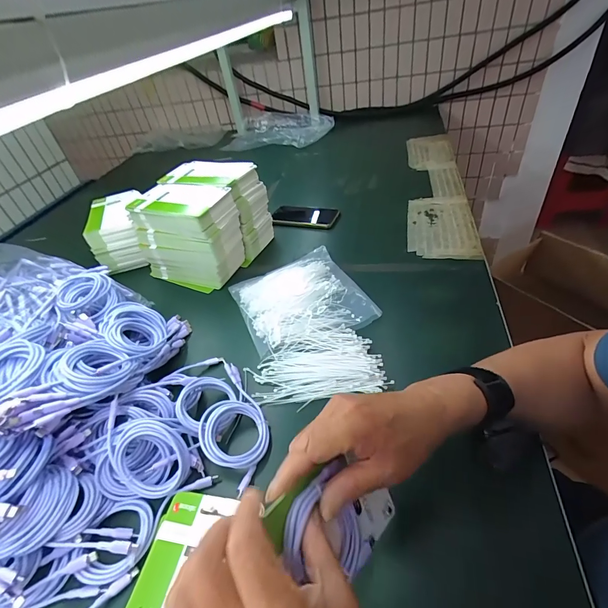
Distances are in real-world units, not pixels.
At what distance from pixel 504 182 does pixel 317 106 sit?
0.805m

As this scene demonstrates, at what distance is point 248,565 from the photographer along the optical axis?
0.586 ft

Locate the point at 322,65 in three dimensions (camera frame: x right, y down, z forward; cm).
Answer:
(6.6, -86.7, 123.6)

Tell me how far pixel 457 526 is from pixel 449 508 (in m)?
0.018

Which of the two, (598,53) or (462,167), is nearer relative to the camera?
(598,53)

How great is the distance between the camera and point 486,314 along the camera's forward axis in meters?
0.519

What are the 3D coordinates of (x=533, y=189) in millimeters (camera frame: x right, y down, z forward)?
(941, -469, 1395)

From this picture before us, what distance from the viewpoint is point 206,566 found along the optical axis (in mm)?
189

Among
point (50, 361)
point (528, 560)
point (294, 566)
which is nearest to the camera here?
point (294, 566)

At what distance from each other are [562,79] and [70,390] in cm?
147.9

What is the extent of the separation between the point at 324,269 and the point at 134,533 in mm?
460

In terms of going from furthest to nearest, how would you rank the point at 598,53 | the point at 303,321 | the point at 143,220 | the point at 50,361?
1. the point at 598,53
2. the point at 143,220
3. the point at 303,321
4. the point at 50,361

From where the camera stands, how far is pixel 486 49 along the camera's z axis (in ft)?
3.404

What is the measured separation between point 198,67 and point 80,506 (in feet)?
4.922

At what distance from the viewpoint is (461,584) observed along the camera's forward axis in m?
0.365

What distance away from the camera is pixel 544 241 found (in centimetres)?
105.5

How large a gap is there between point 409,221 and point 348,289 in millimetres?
255

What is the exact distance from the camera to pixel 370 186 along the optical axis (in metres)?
0.878

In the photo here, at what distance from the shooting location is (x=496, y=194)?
55.79 inches

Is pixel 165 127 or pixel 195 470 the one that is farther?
pixel 165 127

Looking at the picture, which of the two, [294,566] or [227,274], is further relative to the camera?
[227,274]

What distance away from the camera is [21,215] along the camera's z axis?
154.5 centimetres

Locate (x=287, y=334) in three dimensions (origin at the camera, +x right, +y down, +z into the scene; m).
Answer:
(-0.026, 0.047, 0.533)
